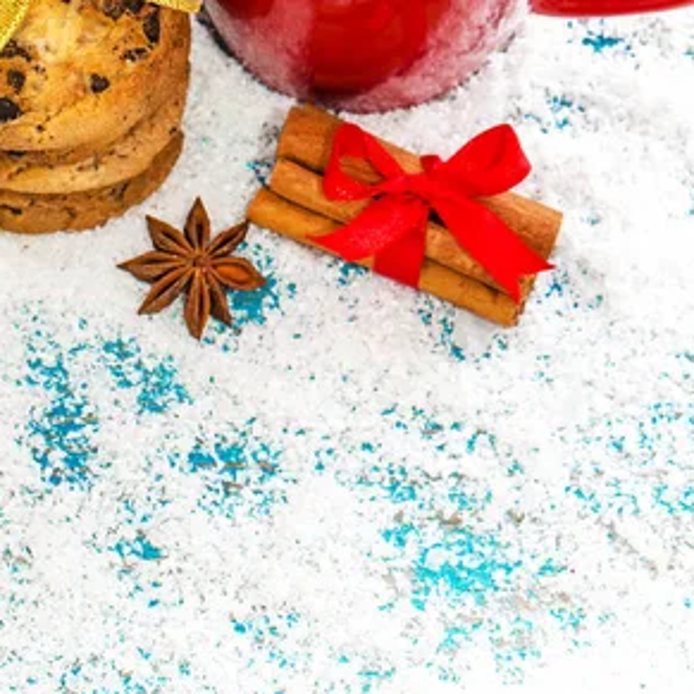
How far does the red ribbon bow at x=425, y=199 sit from pixel x=134, y=44 in cm?
roughly 7.1 cm
Not the pixel distance, the real one: how far is the bundle of cinnamon stick at x=442, y=251 from the cinnamon stick at x=318, y=153 in cm?
roughly 3.4 cm
What's the camera's distance to pixel x=647, y=385 in cm?
roughly 57.4 cm
